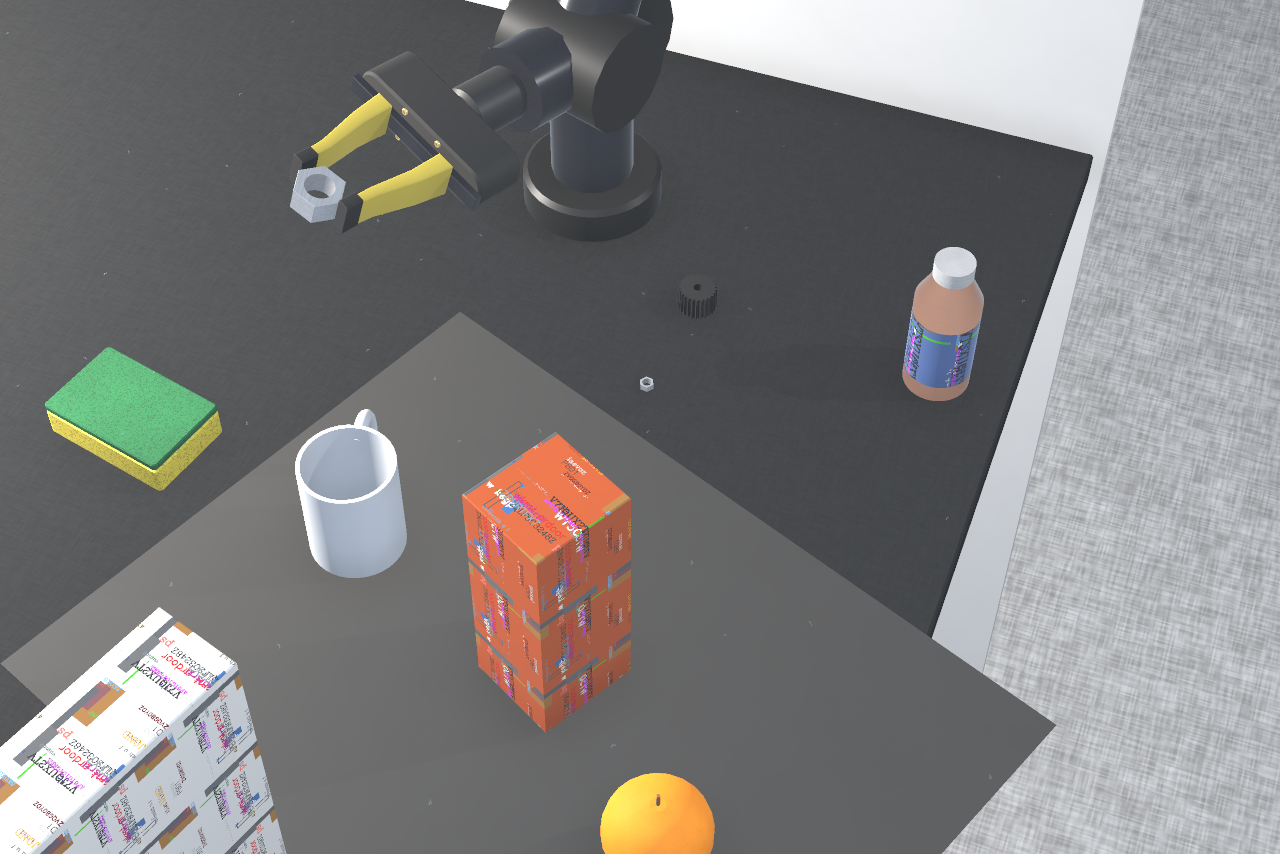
[request] Relative to the camera, is the box at 550,579 nearer than the bottle at 944,327?
A: No B: Yes
[reply] B
[request] From the camera's viewpoint, is the nut at 321,183 closer in than point 582,162?
A: Yes B: No
[reply] A
[request] So how far away from us is the mug at 348,474 in this picture?
A: 9.6 feet B: 4.8 feet
[reply] B
[request] What's the camera's distance to point 495,677?
A: 7.7 feet B: 2.7 feet C: 4.5 feet
[reply] C
[request] Can you tell how far point 93,425 is from the camera?
A: 4.9 feet B: 2.6 feet C: 9.3 feet D: 1.4 feet
[reply] A
[request] camera to point 257,694 distance pls
A: 4.5 feet B: 8.1 feet C: 14.4 feet D: 25.7 feet
[reply] A
[request] is point 959,194 closer than 3 feet to the camera
A: No B: Yes
[reply] A
